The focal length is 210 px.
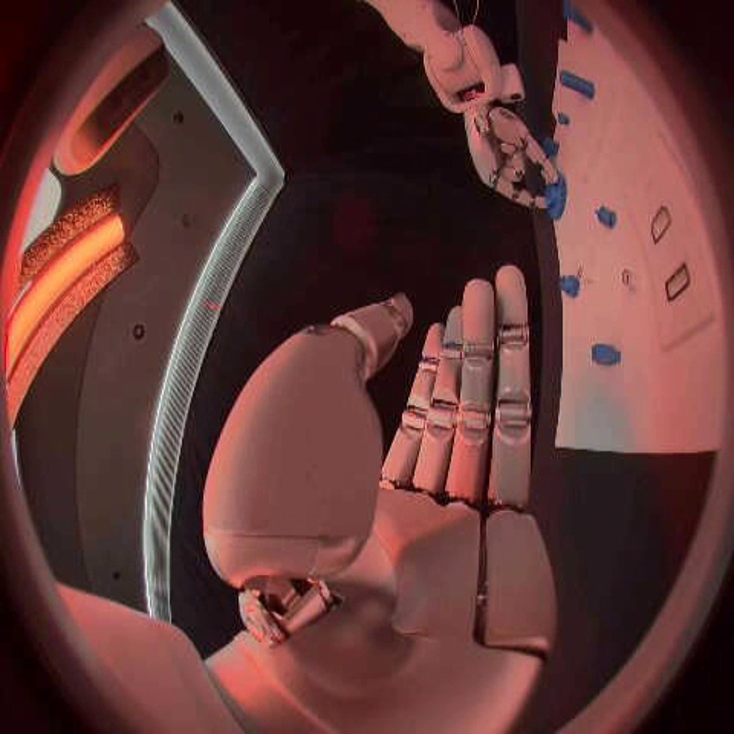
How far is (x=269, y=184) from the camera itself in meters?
1.584

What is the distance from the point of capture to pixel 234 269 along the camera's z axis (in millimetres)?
1338

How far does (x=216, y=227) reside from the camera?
4.170 ft

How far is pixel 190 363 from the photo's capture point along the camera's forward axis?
1049 millimetres

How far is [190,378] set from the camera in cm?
103.6

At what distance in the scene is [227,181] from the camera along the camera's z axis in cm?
130.8

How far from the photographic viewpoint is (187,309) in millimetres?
1091

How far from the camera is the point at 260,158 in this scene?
1505 millimetres

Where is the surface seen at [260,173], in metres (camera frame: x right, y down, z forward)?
(-1.087, -1.520, 1.543)

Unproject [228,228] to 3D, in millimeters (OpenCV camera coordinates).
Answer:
(-1173, -909, 1334)

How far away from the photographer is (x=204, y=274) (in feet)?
3.891
